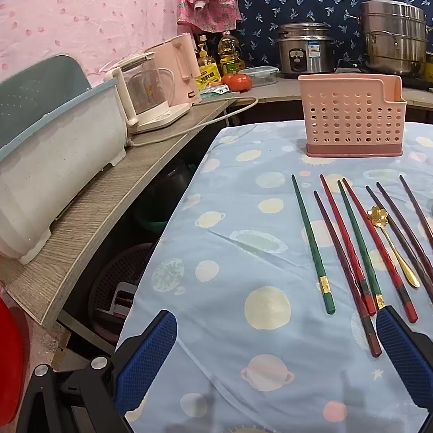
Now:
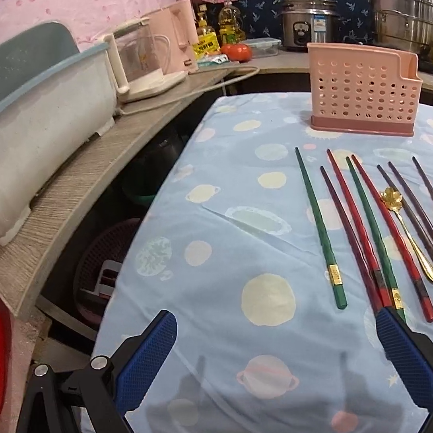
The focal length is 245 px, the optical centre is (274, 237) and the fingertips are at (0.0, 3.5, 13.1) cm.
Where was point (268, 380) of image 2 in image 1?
[267, 375]
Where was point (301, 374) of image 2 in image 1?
[296, 370]
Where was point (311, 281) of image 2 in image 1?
[304, 291]
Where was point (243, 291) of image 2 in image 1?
[246, 302]
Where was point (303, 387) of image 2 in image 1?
[298, 381]
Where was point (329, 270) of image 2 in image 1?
[319, 282]
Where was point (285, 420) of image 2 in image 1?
[282, 410]
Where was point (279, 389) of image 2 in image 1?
[277, 382]
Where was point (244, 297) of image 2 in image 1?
[246, 306]
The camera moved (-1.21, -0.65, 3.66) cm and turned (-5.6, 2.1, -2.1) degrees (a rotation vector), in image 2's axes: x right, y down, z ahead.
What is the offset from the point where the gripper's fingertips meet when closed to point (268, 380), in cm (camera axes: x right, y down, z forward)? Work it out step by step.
Match in image 1: (267, 375)
Lens distortion: noticeable, but triangulation still works here
With the camera's turn undone = (267, 375) rotated by (5.6, -2.1, 2.1) degrees = (254, 345)
Shift in y = 345 - 380 = -35 px
Pixels from centre = 345 - 237 = 108 px
Depth = (focal length · move down - pixels from centre · move ahead) / shift = (245 · (-0.65) - 108 · 3.66) / (-35) = (-159.25 - 395.28) / (-35) = -554.53 / (-35) = 15.8 cm
Right of the camera ≈ -0.4 cm
Down from the camera ≈ 10.4 cm
From the fingertips = (right, down, depth) - fingertips = (-0.4, 10.4, 15.8) - (0.0, 3.5, 13.1) = (-0.4, 6.9, 2.7) cm
Would the fingertips close on that exact spot? no
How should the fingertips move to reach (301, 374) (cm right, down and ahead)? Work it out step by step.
Match in image 1: (296, 370)
Lens distortion: noticeable, but triangulation still works here
With the camera's turn undone = (296, 370) rotated by (5.6, -2.1, 2.1) degrees = (282, 341)
Shift in y = 341 - 374 = -33 px
Pixels from centre = 341 - 237 = 104 px
Depth = (focal length · move down - pixels from centre · move ahead) / shift = (245 · (-0.65) - 104 · 3.66) / (-33) = (-159.25 - 380.64) / (-33) = -539.89 / (-33) = 16.4 cm
Right of the camera ≈ 2.1 cm
Down from the camera ≈ 10.3 cm
From the fingertips = (right, down, depth) - fingertips = (2.1, 10.3, 16.4) - (0.0, 3.5, 13.1) = (2.1, 6.8, 3.3) cm
Would the fingertips close on that exact spot? no
